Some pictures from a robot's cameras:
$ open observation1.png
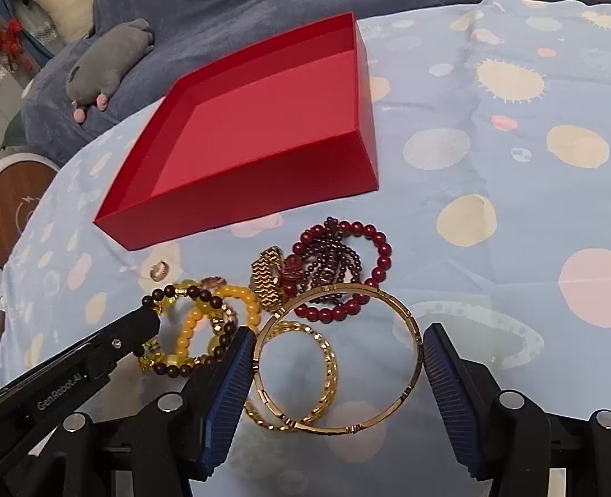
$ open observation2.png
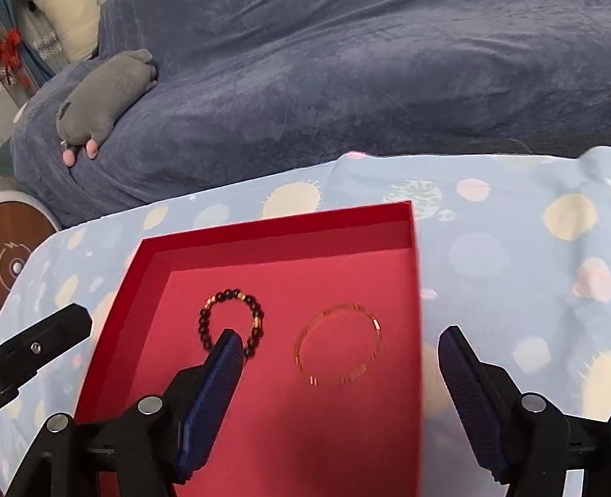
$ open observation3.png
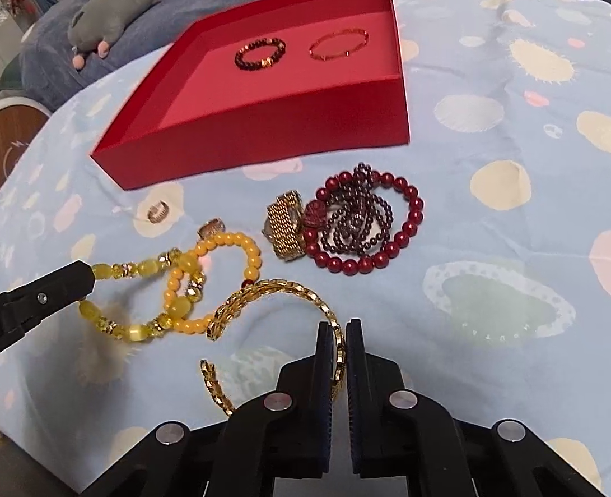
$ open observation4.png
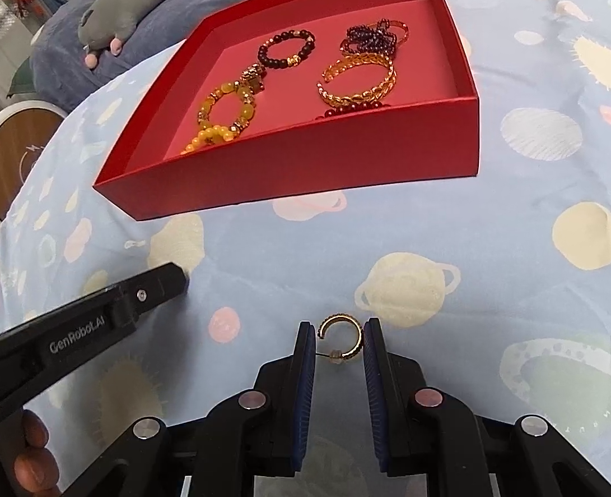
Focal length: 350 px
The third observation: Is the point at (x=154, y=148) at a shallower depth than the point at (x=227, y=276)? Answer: no
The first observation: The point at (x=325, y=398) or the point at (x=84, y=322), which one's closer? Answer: The closer one is the point at (x=325, y=398).
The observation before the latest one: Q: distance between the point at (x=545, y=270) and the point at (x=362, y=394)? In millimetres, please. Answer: approx 113 mm
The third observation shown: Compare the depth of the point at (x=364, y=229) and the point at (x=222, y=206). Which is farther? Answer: Looks like the point at (x=222, y=206).
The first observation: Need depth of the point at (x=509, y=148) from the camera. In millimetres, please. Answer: Depth: 193 mm.
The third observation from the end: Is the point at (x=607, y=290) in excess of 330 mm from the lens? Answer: no
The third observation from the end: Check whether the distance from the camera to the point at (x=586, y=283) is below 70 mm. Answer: no
